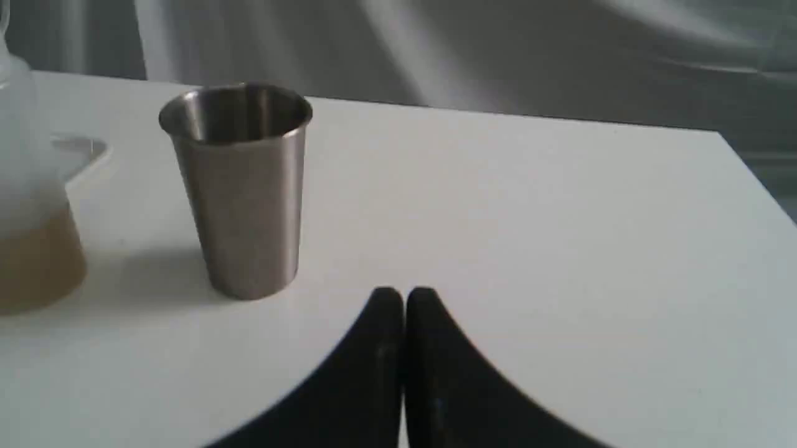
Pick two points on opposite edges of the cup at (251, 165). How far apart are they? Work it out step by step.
Physical size: about 13.9 cm
Edge pixels: (226, 86), (289, 283)
Size in the image = sqrt((289 - 226)^2 + (283 - 86)^2) = 207 px
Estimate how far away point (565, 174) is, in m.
0.574
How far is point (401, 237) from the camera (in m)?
0.455
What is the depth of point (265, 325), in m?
0.359
